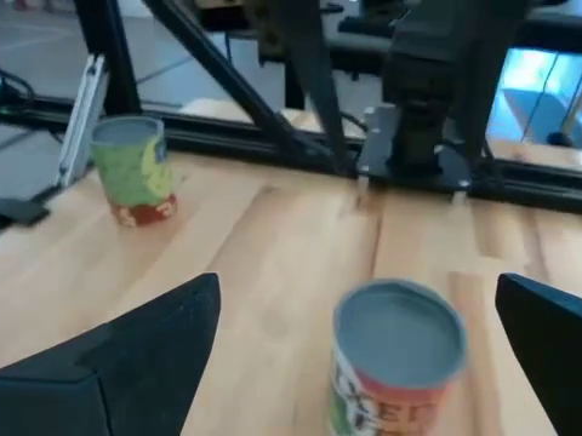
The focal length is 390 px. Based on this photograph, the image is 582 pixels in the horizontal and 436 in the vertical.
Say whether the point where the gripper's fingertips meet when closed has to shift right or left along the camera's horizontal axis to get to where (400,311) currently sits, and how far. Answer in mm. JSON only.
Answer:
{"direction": "right", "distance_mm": 36}

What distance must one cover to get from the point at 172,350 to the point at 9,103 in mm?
625

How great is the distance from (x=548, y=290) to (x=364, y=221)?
1.001ft

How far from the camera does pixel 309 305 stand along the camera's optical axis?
0.304m

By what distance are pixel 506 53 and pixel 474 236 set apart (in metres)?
0.257

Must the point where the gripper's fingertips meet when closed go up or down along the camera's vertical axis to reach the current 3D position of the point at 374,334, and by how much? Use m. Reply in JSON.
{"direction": "down", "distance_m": 0.037}

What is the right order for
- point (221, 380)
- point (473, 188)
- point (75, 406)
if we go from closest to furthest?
1. point (75, 406)
2. point (221, 380)
3. point (473, 188)

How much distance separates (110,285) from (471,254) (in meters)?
0.311

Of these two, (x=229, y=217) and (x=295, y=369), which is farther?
(x=229, y=217)

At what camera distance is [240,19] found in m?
0.200

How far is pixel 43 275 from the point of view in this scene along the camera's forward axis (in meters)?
0.332

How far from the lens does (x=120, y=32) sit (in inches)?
17.64

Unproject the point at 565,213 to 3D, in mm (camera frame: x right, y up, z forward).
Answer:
(302, 5, 404)

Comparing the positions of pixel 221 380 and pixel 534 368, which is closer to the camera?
pixel 534 368

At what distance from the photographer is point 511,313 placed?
0.100 meters

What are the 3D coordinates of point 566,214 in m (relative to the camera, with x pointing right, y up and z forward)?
(0.302, 0.003, 0.402)

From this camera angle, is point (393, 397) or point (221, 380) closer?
point (393, 397)

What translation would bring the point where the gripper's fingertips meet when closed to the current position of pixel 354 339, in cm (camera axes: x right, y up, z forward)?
(1.0, -3.9, 7.6)

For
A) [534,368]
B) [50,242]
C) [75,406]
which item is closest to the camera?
[75,406]

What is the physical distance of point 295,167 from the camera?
1.557ft

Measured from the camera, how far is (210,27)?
201 mm

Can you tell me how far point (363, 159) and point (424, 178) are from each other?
74 millimetres

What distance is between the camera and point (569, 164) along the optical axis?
1.584 feet

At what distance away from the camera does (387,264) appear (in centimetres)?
34.1

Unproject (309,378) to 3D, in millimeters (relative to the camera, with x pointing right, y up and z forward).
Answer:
(13, -105, 255)

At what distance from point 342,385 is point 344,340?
0.077 ft

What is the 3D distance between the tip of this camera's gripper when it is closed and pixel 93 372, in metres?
0.069
